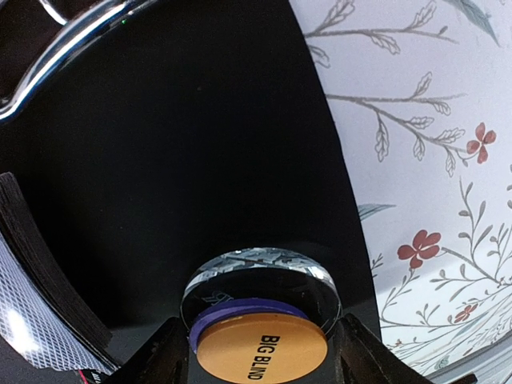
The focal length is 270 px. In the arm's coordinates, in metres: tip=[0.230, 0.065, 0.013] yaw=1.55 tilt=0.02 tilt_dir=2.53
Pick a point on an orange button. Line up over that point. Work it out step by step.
Orange button: at (266, 348)
Going straight down, the gripper lands at: (261, 329)
Error right in the picture ≈ 0.001 m
Error up in the picture ≈ 0.003 m
Picture right, in the arm's axes = (cos(yaw), sin(yaw)) = (cos(1.55), sin(1.55)) = (0.021, 1.000)
Picture up, in the arm's axes = (-sin(yaw), cos(yaw)) = (-1.000, 0.021)
Move = error right × picture right + error up × picture up = 0.001 × (0.021, 1.000) + 0.003 × (-1.000, 0.021) = (-0.003, 0.001) m
Target = tip + move = (0.230, 0.065) + (-0.003, 0.001) = (0.227, 0.066) m
Length of the move = √((-0.003)² + 0.001²) = 0.003 m
Lined up already (within 0.02 m)? 0.003 < 0.02, so yes
